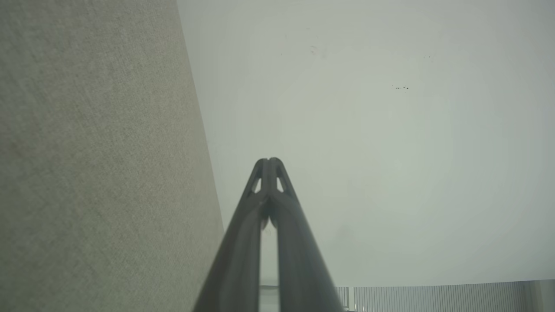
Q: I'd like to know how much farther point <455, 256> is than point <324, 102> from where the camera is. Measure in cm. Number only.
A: 25.5
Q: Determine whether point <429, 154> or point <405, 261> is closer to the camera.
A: point <429, 154>
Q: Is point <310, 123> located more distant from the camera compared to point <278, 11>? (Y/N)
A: Y
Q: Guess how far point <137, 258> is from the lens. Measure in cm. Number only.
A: 20.6
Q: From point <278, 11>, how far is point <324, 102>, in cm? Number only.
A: 25.7
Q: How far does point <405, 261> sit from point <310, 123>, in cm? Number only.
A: 75.6
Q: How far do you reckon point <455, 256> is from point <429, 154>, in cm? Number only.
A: 54.9
